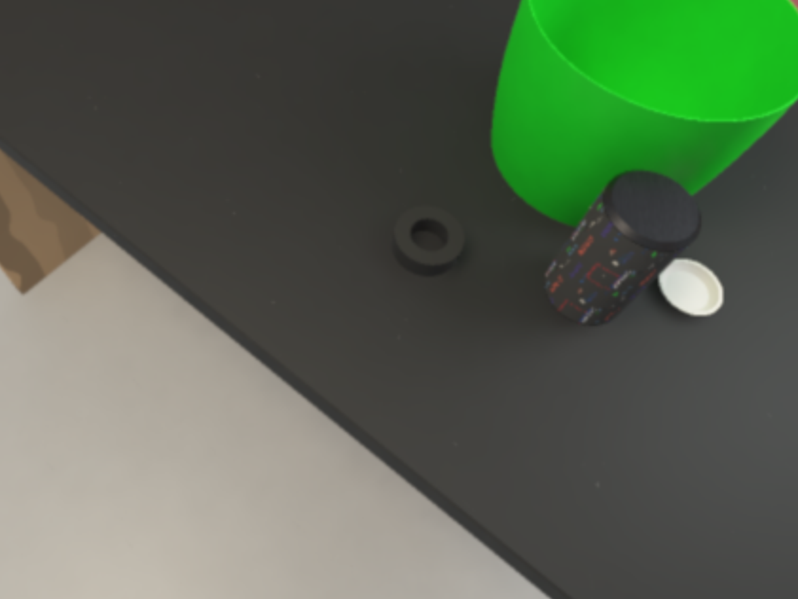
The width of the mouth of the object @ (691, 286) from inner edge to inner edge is 4.7cm.
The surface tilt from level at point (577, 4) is 85°.
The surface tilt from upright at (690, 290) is 90°.
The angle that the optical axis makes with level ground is 61°.
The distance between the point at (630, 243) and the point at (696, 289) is 16.7cm.
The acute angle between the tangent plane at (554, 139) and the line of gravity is 4°.
